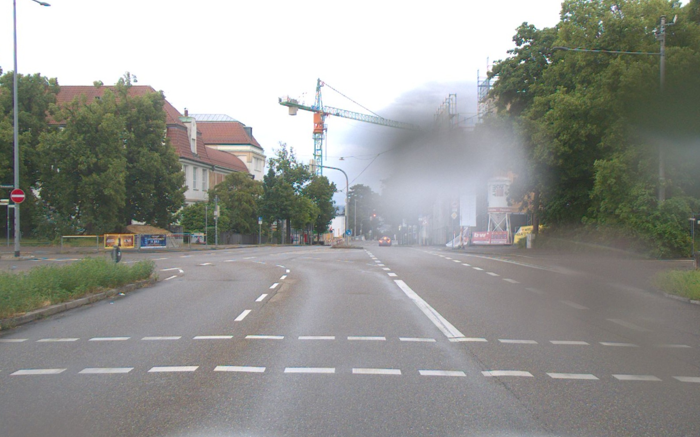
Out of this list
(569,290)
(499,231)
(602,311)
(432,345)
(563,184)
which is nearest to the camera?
(432,345)

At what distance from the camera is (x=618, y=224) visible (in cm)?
3450

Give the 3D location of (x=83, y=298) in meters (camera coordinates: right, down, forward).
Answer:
(-5.29, 1.51, 14.26)

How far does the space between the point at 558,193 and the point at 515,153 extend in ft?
22.5

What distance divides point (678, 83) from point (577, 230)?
10149 millimetres

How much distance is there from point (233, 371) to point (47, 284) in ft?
23.0

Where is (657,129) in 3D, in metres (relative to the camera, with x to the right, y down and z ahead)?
(15.93, -4.39, 36.71)

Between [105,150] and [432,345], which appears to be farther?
[105,150]

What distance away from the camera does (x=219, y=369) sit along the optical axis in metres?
7.47

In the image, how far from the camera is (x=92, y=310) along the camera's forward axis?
13.2 meters

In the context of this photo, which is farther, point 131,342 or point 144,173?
point 144,173

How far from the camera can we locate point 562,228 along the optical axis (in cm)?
4587

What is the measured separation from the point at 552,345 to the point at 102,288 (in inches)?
400

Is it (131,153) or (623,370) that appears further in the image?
(131,153)

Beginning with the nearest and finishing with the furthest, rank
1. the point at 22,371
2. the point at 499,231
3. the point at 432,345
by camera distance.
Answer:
1. the point at 22,371
2. the point at 432,345
3. the point at 499,231

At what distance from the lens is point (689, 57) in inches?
1461

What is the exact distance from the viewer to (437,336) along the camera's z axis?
10137mm

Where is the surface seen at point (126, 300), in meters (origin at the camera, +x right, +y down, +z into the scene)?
(-4.70, 1.64, 15.14)

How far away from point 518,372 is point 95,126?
47.4 meters

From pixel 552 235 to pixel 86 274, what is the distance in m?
36.4

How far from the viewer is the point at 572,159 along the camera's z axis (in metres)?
38.7

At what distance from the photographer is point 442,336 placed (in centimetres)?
1008

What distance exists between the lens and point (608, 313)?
43.3 feet
